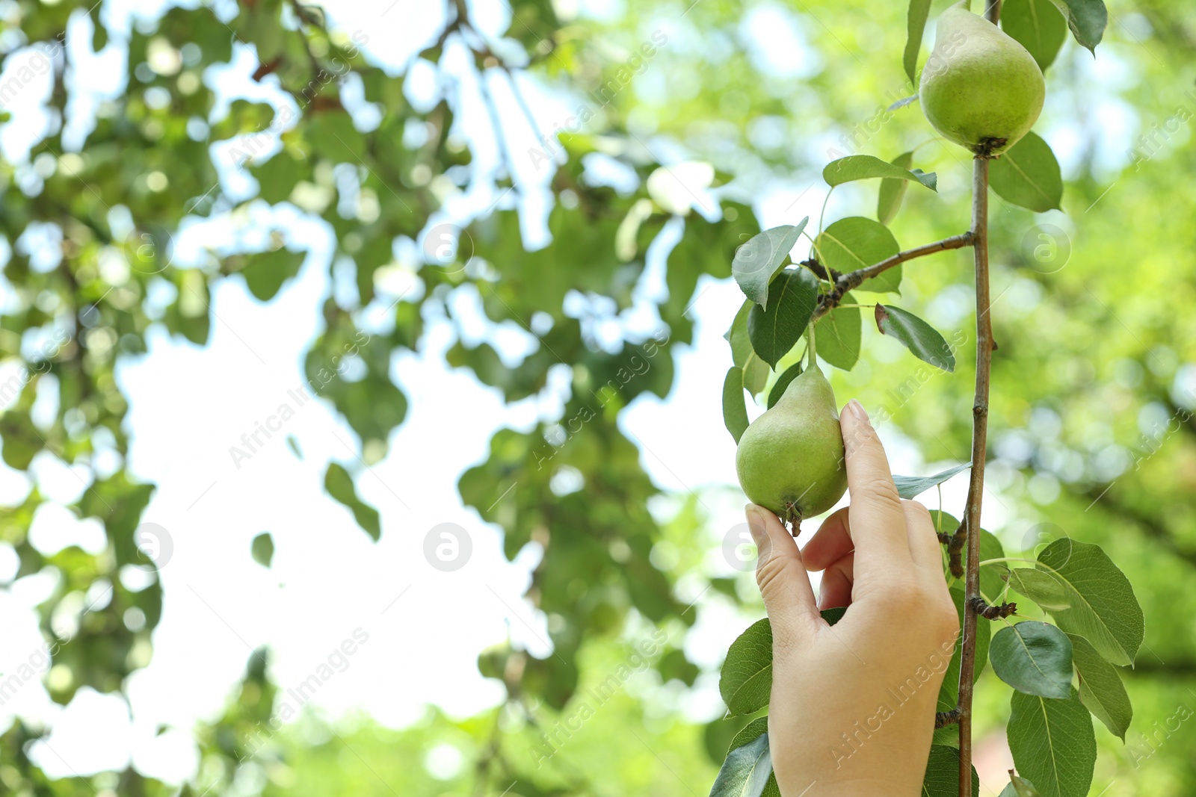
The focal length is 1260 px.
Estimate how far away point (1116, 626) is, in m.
0.577
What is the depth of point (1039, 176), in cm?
67.4
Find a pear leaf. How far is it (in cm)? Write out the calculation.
Pixel: (871, 171)
Opposite edges: (824, 167), (936, 178)
Span in the image = sqrt((936 - 824)**2 + (178 - 167)**2) = 113 px
True span ~ 5.0 cm
Depth = focal length * true span / span in the image = 1260 * 5.0 / 113 = 55.8 cm
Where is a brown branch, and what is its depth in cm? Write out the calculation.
Pixel: (884, 267)
Opposite edges: (815, 308), (970, 231)
Span in the image = sqrt((970 - 815)**2 + (308 - 231)**2) = 173 px
True span ~ 7.9 cm
Depth = focal length * true span / span in the image = 1260 * 7.9 / 173 = 57.5 cm
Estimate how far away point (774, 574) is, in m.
0.542
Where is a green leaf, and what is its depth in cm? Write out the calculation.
Pixel: (1096, 600)
Opposite edges: (1058, 540), (1132, 662)
Span in the image = sqrt((1132 - 1058)**2 + (662 - 540)**2) = 143 px
True span ~ 6.5 cm
Depth = focal length * true span / span in the image = 1260 * 6.5 / 143 = 57.3 cm
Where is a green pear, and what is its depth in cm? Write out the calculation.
Pixel: (795, 450)
Opposite edges: (781, 516), (815, 364)
Span in the image = sqrt((815 - 781)**2 + (516 - 364)**2) = 156 px
True span ~ 6.6 cm
Depth = focal length * true span / span in the image = 1260 * 6.6 / 156 = 53.3 cm
